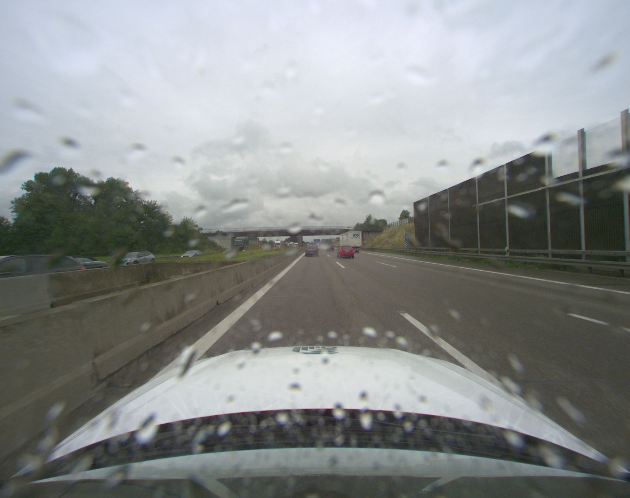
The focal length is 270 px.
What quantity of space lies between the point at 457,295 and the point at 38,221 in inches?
3683

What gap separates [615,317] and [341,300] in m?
5.68

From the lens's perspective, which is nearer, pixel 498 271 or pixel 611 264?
pixel 611 264

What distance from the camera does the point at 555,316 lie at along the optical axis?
18.8 ft

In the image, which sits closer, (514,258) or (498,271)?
(498,271)

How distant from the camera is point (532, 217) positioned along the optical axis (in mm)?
17774

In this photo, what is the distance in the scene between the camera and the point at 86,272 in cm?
773

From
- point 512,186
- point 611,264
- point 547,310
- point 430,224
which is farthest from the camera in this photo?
point 430,224

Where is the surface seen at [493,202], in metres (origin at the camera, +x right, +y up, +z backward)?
(13.66, 3.56, -21.11)

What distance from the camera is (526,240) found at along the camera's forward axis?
18419mm

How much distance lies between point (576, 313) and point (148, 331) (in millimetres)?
8193

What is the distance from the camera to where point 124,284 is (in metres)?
9.11

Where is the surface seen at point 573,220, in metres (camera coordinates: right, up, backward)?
(14.04, 1.55, -15.05)

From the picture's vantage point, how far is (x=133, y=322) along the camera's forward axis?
3637 mm

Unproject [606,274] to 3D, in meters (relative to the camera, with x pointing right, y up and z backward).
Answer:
(13.14, -1.15, -12.59)

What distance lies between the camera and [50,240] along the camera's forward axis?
64.1 metres

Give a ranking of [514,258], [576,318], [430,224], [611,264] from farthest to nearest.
[430,224] > [514,258] > [611,264] > [576,318]

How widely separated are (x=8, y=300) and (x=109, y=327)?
4635 millimetres

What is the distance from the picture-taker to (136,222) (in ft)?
238

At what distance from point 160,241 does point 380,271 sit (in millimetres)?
69318

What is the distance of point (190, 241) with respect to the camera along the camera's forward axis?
74136mm

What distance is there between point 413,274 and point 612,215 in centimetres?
953

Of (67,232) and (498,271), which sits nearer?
(498,271)
